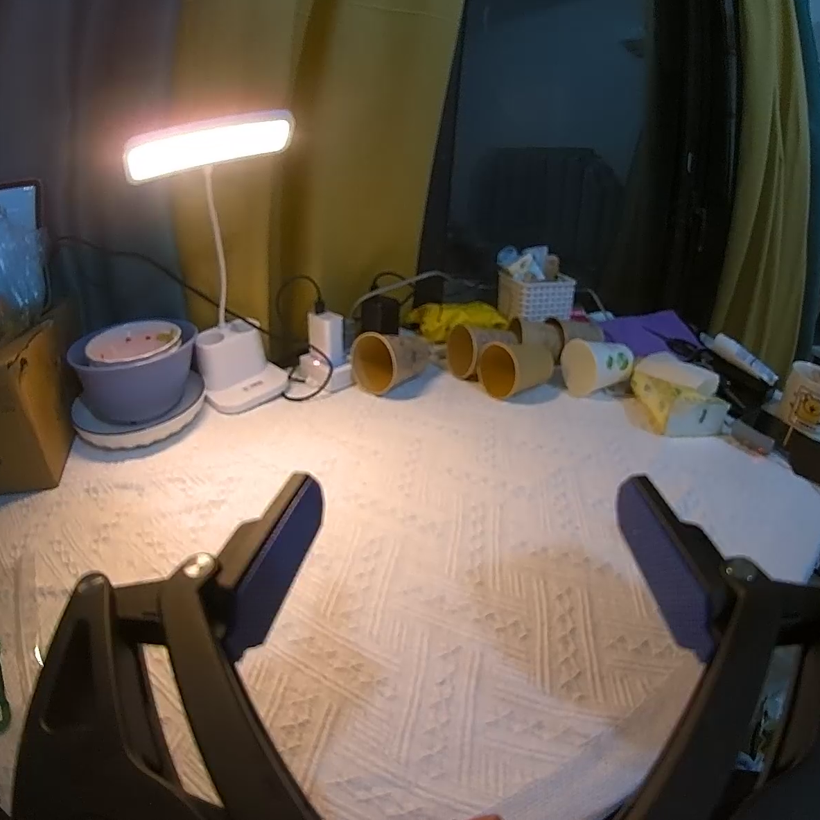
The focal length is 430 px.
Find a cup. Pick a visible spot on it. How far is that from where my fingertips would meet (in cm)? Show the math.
Where the fingertips would meet: at (466, 480), depth ≈ 13.1 cm
Cup: at (510, 369), depth ≈ 53.0 cm
Forward = object depth - fingertip depth = 53.0 - 13.1 = 39.9 cm
Right of the fingertips ≈ 5.4 cm
Down from the fingertips ≈ -3.4 cm
Distance = sqrt(forward^2 + right^2 + down^2) = sqrt(39.9^2 + 5.4^2 + (-3.4)^2) = 40.4 cm
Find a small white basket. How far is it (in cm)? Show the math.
Pixel: (533, 301)
Opposite edges: (498, 294), (574, 299)
Span in pixels = sqrt((574 - 498)^2 + (299 - 294)^2) = 76 px
True span ≈ 12.0 cm
Distance = focal length * true span / span in pixels = 430 * 12.0 / 76 = 67.9 cm
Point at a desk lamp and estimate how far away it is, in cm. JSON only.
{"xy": [236, 373], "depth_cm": 45.8}
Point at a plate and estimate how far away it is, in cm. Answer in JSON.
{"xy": [106, 435], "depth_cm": 30.5}
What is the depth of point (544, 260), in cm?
64.3
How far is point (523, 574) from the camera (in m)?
0.276
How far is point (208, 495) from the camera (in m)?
0.302
